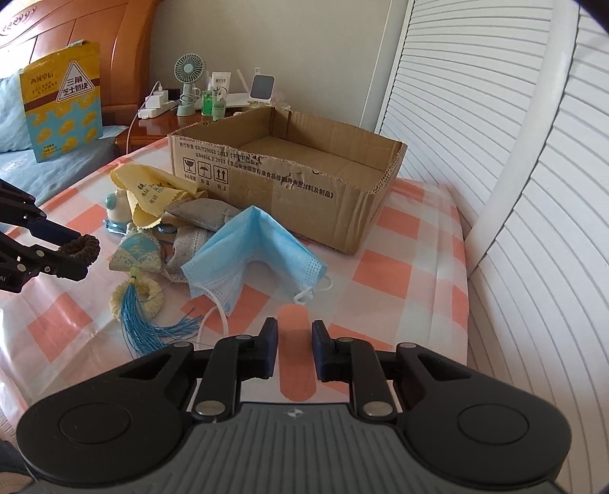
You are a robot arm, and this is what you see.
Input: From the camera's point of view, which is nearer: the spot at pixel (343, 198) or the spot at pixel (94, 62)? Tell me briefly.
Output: the spot at pixel (343, 198)
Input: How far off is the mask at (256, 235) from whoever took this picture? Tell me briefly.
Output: 244 millimetres or so.
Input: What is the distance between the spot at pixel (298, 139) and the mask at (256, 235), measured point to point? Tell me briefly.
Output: The distance is about 320 millimetres.
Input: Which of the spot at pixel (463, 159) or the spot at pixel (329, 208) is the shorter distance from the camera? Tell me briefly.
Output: The spot at pixel (329, 208) is in front.
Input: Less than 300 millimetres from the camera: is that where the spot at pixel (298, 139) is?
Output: No
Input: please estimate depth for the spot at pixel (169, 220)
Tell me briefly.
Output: Depth: 276 millimetres.
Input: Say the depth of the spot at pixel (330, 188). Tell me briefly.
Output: I'd estimate 251 millimetres.
